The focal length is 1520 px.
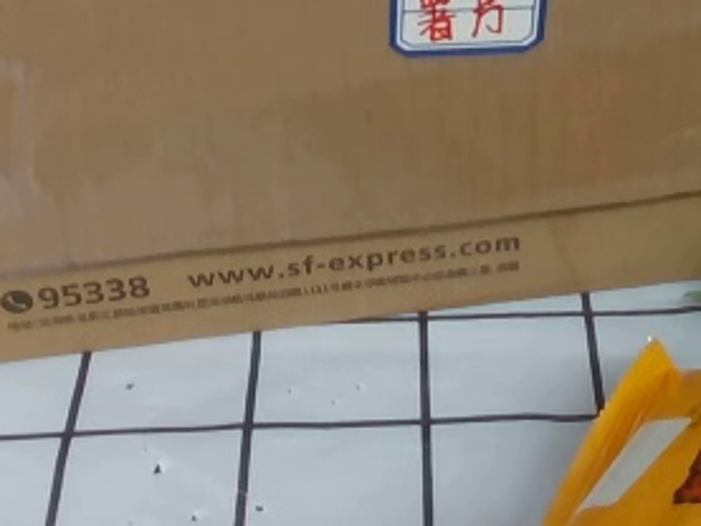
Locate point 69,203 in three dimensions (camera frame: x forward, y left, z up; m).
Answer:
(0.407, 0.073, 0.016)

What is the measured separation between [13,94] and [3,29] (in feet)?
0.07

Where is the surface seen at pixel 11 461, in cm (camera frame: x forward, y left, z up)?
(42.3, 9.1, -5.3)

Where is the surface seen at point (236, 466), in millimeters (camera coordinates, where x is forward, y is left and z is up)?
(417, 31, -55)

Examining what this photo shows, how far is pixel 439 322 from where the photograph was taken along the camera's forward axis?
0.45 m

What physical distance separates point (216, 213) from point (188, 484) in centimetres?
7.3

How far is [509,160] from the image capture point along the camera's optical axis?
41.3 cm

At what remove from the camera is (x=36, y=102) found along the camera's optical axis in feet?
1.25

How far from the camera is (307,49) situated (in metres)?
0.38

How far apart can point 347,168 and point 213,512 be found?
0.10m

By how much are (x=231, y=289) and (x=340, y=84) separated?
3.11 inches

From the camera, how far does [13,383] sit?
44.4 cm

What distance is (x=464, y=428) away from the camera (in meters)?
0.42

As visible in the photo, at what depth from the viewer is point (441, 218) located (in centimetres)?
42.6

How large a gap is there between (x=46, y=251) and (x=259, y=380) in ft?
0.23

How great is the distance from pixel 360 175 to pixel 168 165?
2.01 inches

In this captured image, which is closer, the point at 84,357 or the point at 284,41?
the point at 284,41

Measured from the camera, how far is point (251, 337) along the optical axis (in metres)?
0.45

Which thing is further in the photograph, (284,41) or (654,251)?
(654,251)

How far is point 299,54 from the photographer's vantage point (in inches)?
14.96
